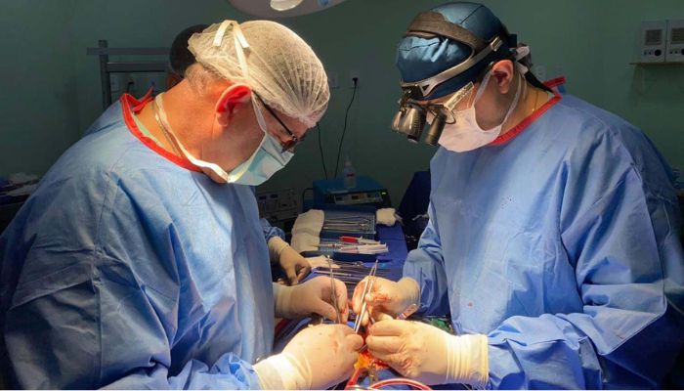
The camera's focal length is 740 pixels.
Q: If I'm looking through this camera, how far away is the surgical scissors seen at <363, 297> (millimetres)?
A: 1386 mm
Q: How wide is the white latex glove seen at <430, 353> from the gripper's point of view (millimetres)?
A: 89 mm
Q: How far is the white hairnet cap seen at <267, 65> from me, looking through this camera (millimetres)?
A: 1096 mm
